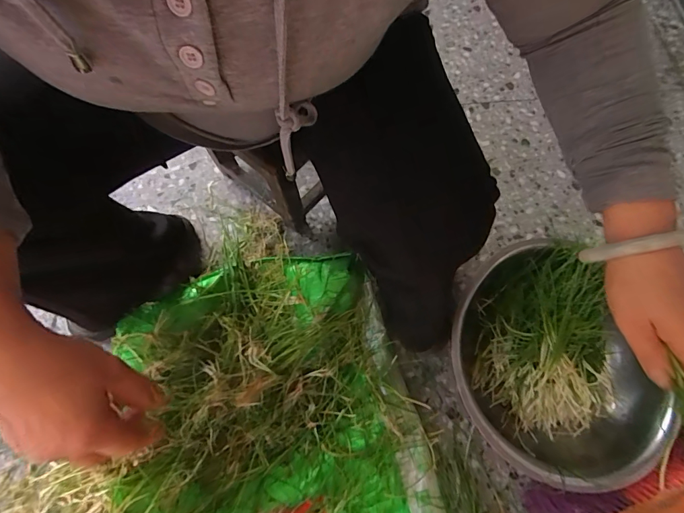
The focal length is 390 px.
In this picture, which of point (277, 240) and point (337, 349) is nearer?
point (337, 349)

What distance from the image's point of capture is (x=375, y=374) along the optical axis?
616mm

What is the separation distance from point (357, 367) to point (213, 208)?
0.39 m

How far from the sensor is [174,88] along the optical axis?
0.25 meters

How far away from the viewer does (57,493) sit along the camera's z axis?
0.61 metres

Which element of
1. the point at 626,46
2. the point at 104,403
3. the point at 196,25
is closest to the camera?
the point at 196,25

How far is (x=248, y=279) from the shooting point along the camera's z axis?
2.096 ft

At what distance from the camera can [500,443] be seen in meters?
0.53

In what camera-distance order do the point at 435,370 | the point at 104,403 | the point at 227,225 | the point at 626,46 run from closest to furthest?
the point at 626,46 → the point at 104,403 → the point at 435,370 → the point at 227,225

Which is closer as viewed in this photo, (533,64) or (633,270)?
(633,270)

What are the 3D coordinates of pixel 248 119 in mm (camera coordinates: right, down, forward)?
(-88, -132, 377)

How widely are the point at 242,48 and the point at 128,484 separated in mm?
515

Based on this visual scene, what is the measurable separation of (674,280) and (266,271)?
522 millimetres

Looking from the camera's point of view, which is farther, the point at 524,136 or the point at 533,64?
the point at 524,136

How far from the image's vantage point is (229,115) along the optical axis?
0.37 metres

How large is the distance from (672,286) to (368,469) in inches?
19.61

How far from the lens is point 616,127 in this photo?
252 mm

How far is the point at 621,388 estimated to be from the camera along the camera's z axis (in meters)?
0.60

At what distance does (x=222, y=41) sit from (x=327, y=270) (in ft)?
1.39

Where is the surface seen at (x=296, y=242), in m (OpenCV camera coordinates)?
(-0.079, -0.027, 0.726)

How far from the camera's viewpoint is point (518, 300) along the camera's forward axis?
1.997ft

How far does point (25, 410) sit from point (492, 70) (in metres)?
0.92

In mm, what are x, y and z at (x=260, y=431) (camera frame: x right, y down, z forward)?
(-110, 246, 590)
